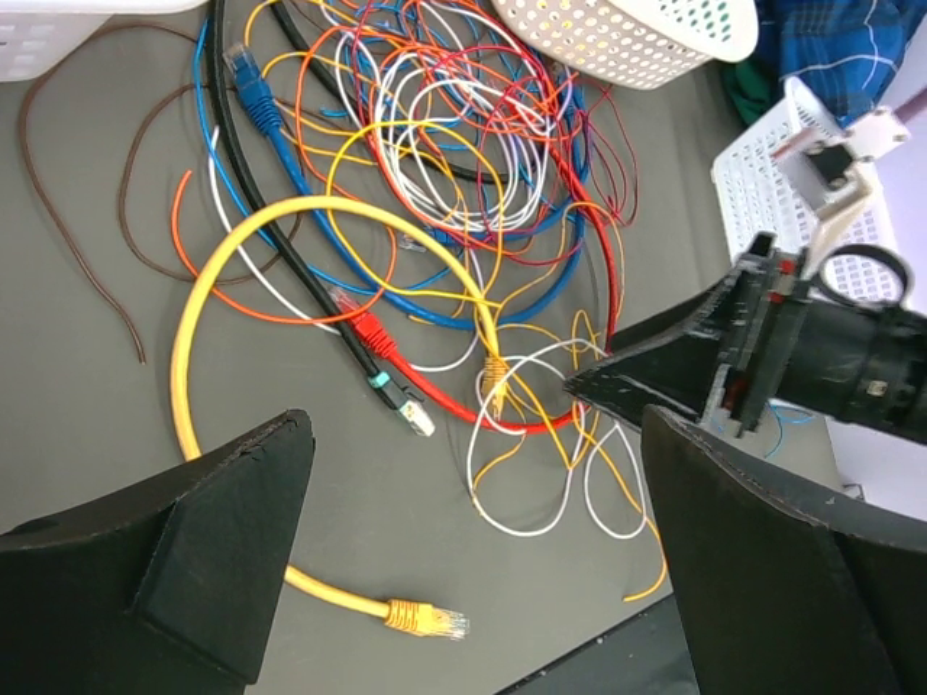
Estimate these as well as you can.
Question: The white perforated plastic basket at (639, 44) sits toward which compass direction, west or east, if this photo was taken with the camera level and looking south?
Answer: west

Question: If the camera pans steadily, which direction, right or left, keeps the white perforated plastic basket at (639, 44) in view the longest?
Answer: right

